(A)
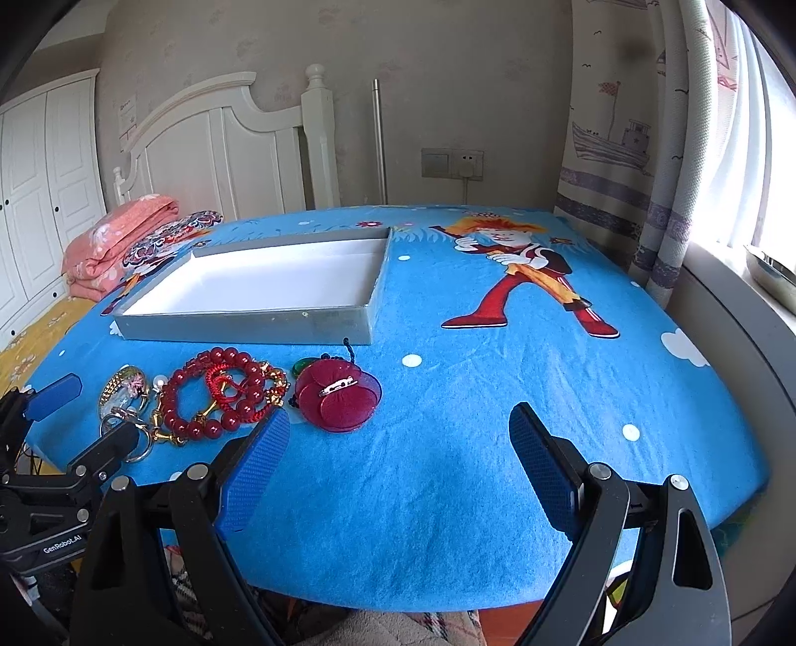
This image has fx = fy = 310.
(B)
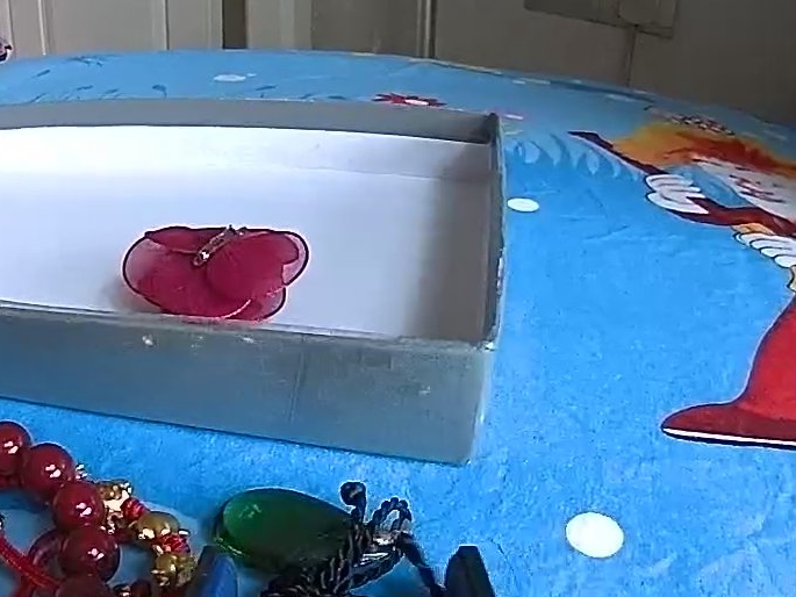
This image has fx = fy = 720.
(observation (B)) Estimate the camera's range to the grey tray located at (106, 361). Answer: Estimated at 6.2 inches.
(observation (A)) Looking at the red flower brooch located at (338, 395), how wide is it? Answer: My estimate is 1.6 inches.
